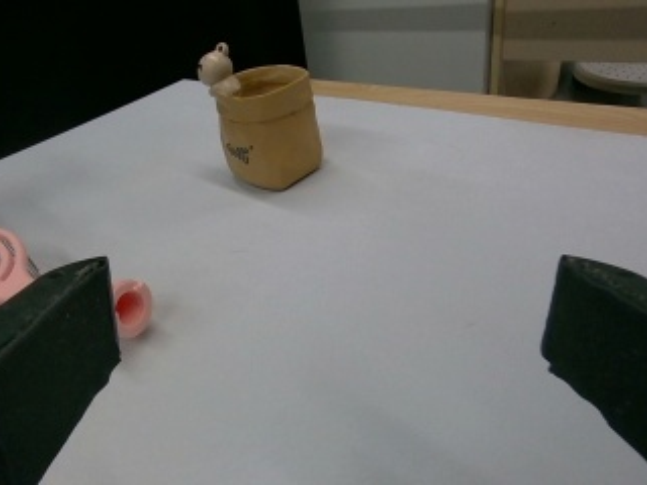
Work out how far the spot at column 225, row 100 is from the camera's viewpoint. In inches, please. 12.3 in or so.
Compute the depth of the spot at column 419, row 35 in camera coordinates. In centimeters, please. About 145.3 cm.
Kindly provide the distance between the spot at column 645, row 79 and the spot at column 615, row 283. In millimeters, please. ~1954 mm
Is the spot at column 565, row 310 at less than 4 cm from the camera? Nope
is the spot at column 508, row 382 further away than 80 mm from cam Yep
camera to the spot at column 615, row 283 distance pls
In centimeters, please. I'd say 7.0 cm.
